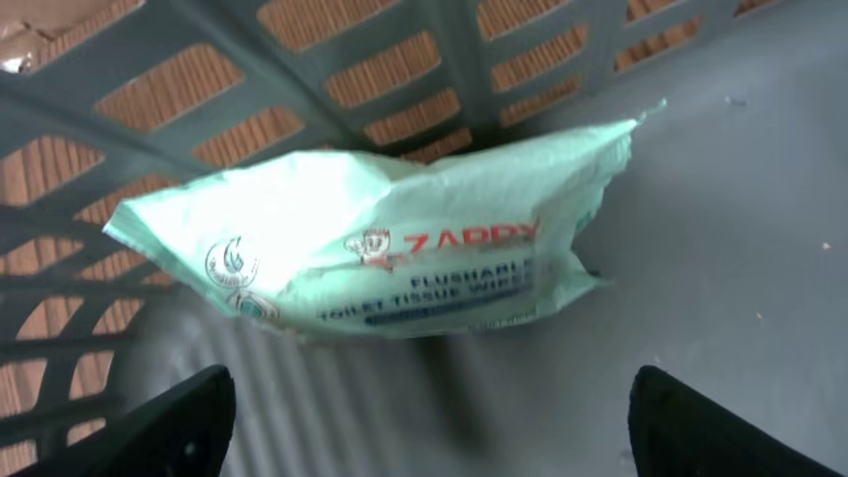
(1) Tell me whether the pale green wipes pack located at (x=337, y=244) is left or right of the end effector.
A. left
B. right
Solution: A.
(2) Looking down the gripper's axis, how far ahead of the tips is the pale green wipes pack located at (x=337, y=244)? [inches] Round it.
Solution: 1 inch
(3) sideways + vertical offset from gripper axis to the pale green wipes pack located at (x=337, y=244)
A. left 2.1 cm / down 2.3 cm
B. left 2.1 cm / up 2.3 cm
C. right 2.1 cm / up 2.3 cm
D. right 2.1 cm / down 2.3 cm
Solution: B.
